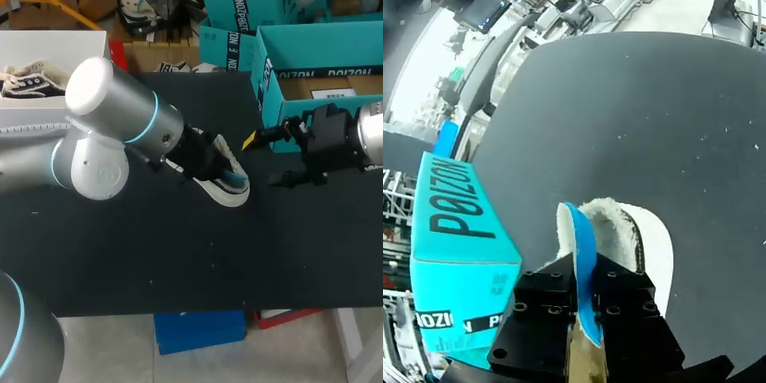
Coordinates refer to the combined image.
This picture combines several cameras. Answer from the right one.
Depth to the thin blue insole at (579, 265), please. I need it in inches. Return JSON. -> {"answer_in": 3.7}
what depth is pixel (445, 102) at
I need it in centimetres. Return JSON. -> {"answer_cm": 376.9}
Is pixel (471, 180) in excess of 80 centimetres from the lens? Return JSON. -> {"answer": false}
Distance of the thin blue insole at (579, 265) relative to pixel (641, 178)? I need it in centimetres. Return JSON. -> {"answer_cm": 10.4}
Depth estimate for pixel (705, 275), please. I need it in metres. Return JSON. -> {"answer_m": 0.113}
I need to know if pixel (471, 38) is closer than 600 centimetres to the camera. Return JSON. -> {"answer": true}
